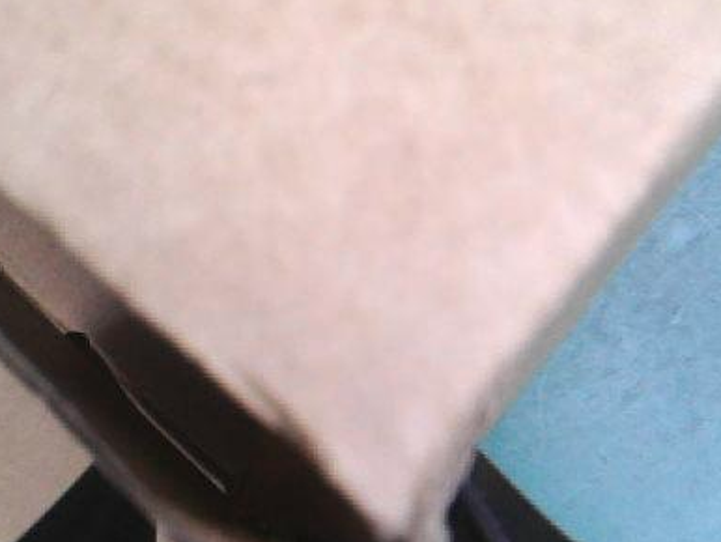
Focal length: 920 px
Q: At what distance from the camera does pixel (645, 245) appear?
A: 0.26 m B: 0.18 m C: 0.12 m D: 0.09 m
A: A
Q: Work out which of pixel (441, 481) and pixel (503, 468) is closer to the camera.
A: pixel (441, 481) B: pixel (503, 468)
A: A
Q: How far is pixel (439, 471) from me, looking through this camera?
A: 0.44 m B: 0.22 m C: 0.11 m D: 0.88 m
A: C
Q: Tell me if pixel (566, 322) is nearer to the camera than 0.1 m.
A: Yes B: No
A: B
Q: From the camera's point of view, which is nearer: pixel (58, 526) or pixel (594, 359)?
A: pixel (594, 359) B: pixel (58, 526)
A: B
